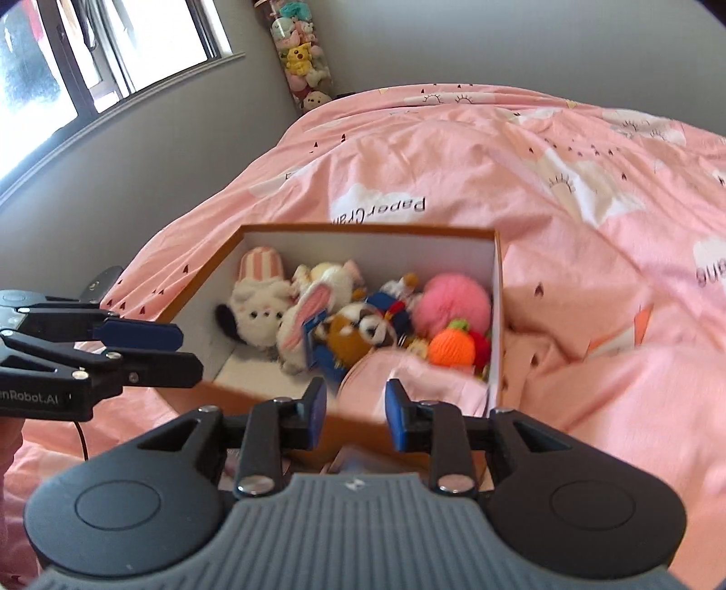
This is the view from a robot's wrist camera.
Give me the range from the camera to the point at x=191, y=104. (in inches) 50.5 in
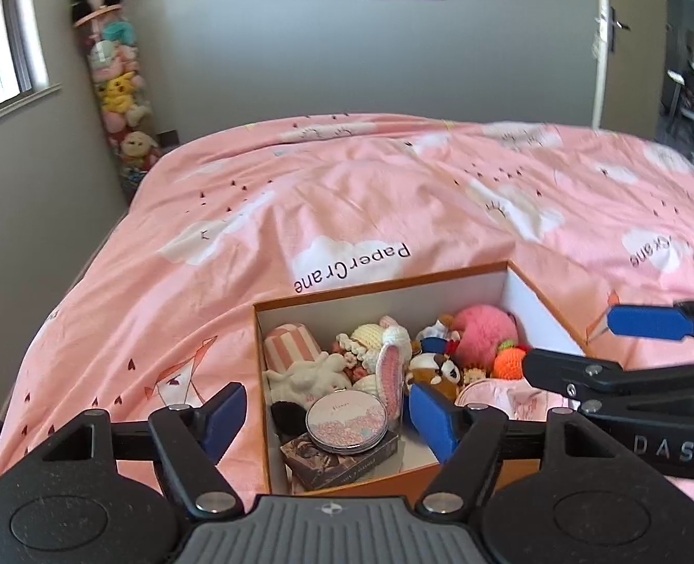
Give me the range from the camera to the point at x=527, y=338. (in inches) 16.3 in
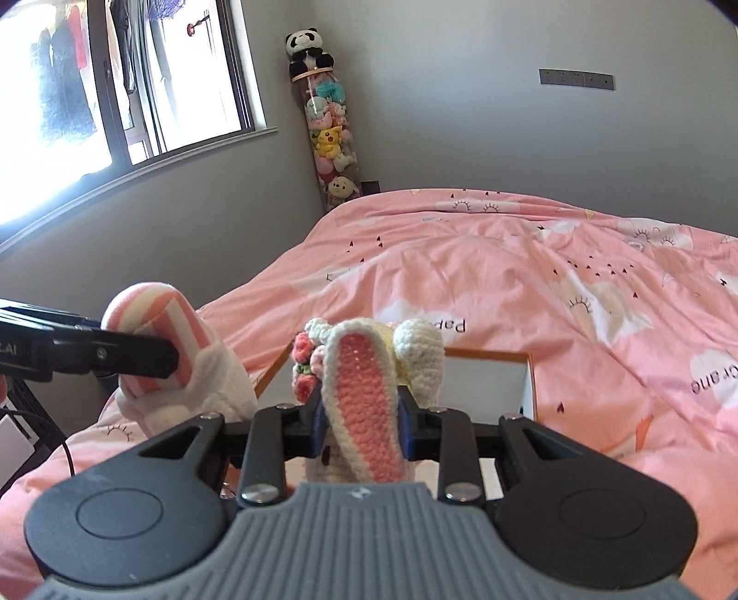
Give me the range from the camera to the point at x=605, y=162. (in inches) 54.5 in
